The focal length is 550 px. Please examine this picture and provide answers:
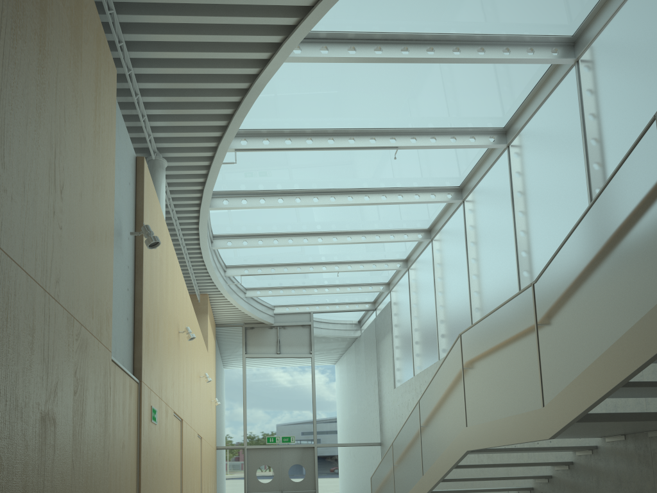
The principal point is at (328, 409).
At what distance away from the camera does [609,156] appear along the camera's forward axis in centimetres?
579

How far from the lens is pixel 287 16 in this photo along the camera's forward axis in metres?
4.95

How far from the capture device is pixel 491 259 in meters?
8.63

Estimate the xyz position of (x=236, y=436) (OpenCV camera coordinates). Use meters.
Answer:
(-2.59, 0.74, 15.33)

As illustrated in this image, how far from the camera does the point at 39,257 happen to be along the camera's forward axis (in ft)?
7.87

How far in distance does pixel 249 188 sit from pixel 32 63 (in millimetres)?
6928

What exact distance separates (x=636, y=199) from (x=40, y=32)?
321cm

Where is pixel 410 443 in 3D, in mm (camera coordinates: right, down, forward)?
(1156, 482, 7704)

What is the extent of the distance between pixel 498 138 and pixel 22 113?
7.42 m

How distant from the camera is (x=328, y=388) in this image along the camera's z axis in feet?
52.1

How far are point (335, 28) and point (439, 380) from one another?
3959 mm

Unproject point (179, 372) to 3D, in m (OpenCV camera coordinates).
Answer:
(-1.97, -0.49, 7.21)

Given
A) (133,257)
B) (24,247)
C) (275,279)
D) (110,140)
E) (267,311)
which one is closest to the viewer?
(24,247)

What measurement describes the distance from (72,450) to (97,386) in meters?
0.60

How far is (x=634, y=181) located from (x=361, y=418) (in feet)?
42.1

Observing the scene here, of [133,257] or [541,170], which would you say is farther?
[541,170]

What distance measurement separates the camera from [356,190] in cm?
935

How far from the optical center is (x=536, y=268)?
23.9ft

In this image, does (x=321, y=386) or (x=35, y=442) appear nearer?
(x=35, y=442)

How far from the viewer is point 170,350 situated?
21.0 feet

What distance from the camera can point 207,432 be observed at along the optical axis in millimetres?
11979

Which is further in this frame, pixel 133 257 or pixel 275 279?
pixel 275 279

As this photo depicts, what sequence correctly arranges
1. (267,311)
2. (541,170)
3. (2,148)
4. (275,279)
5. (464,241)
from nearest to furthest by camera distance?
1. (2,148)
2. (541,170)
3. (464,241)
4. (275,279)
5. (267,311)
